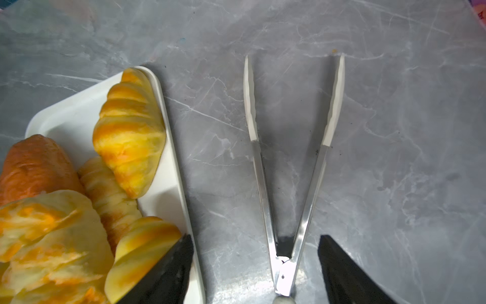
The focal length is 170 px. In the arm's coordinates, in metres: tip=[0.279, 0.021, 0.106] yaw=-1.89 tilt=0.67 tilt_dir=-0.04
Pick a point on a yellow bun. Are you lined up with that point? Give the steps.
Yellow bun: at (152, 235)
Where the gripper would land if lowered straight down: (270, 212)
Offset right in the picture ≈ -0.105 m
Offset up in the picture ≈ -0.015 m
Picture right, in the arm's axes = (cos(yaw), sin(yaw)) = (cos(-1.89), sin(-1.89)) = (-0.314, -0.949)
Picture up, in the arm's axes = (-sin(yaw), cos(yaw)) = (0.949, -0.314)
Move = offset right · picture right + offset up · picture up = -0.105 · (-0.314, -0.949) + (-0.015) · (0.949, -0.314) = (0.019, 0.104) m
Goal = tip + move = (0.279, 0.021) + (0.019, 0.104) = (0.298, 0.125) m
Length of the move = √(0.019² + 0.104²) = 0.106 m
Lined up (within 0.02 m)? 0.106 ≥ 0.02, so no
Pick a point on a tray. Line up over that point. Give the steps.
Tray: at (64, 121)
Where the gripper would land if lowered straight down: (270, 212)
Offset right in the picture ≈ -0.302 m
Offset up in the picture ≈ 0.113 m
Picture right, in the arm's axes = (cos(yaw), sin(yaw)) = (cos(-1.89), sin(-1.89)) = (-0.314, -0.949)
Picture up, in the arm's axes = (-sin(yaw), cos(yaw)) = (0.949, -0.314)
Move = offset right · picture right + offset up · picture up = -0.302 · (-0.314, -0.949) + 0.113 · (0.949, -0.314) = (0.202, 0.251) m
Goal = tip + move = (0.279, 0.021) + (0.202, 0.251) = (0.481, 0.272) m
Length of the move = √(0.202² + 0.251²) = 0.322 m
Lined up before moving (within 0.02 m)? 0.322 ≥ 0.02, so no
